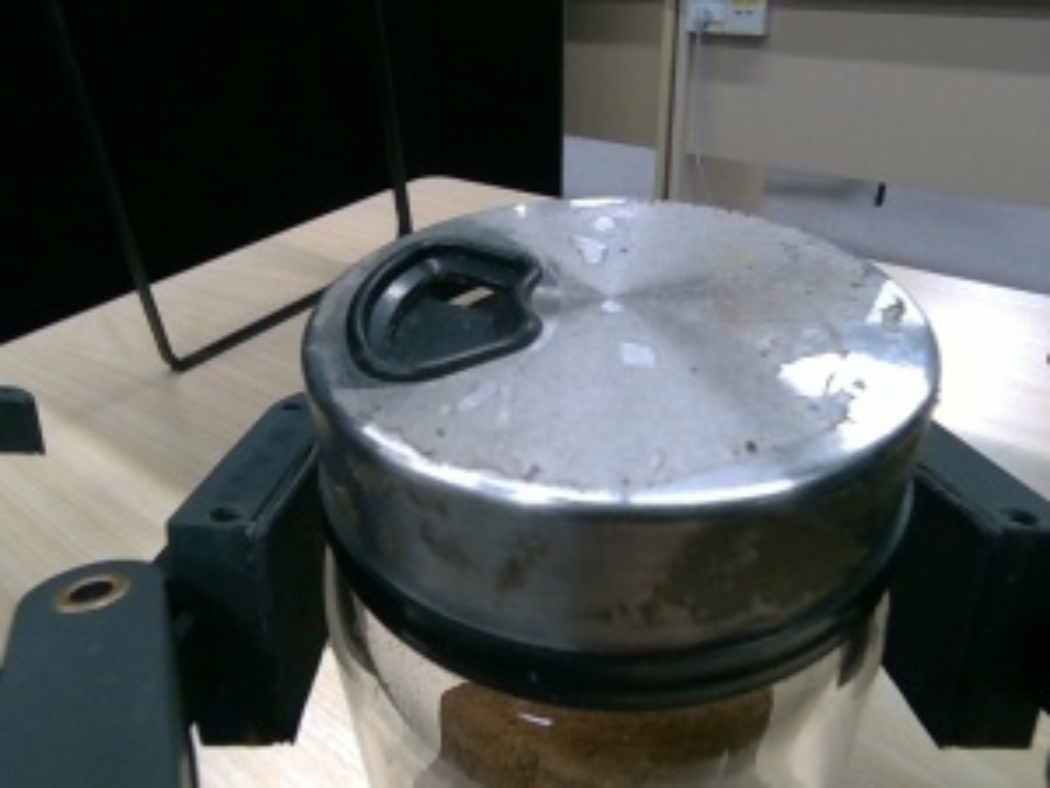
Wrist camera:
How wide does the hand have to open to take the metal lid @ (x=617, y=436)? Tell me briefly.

The width across the metal lid @ (x=617, y=436) works out to 5 cm.

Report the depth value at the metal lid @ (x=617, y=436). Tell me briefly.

Along the camera's viewing axis, the metal lid @ (x=617, y=436) is 6 cm out.

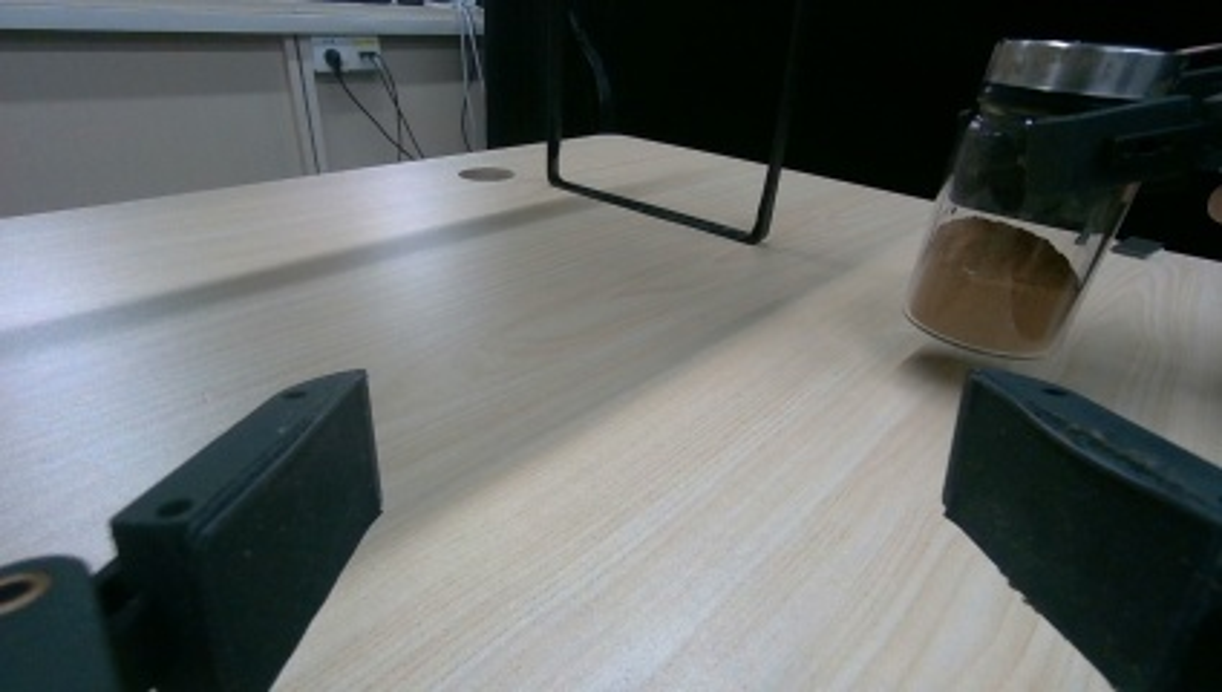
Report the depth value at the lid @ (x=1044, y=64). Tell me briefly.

Along the camera's viewing axis, the lid @ (x=1044, y=64) is 22 cm out.

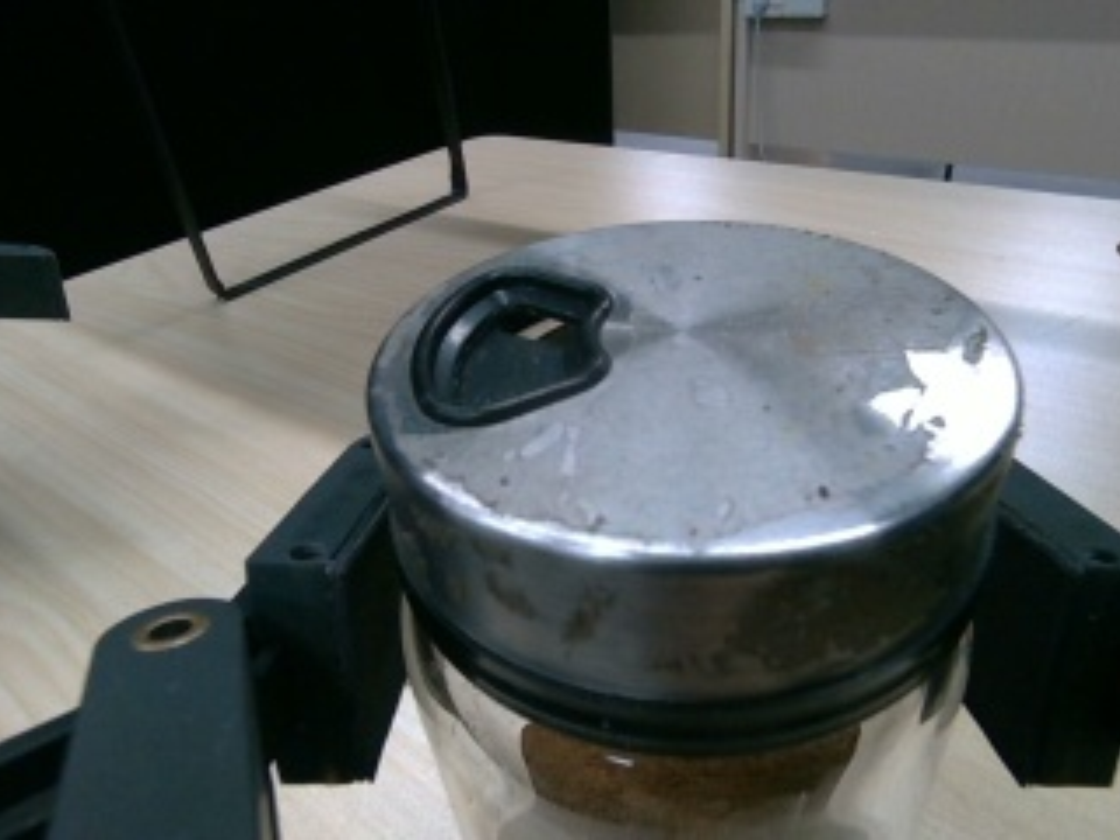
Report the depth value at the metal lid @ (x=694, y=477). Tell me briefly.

Along the camera's viewing axis, the metal lid @ (x=694, y=477) is 6 cm out.

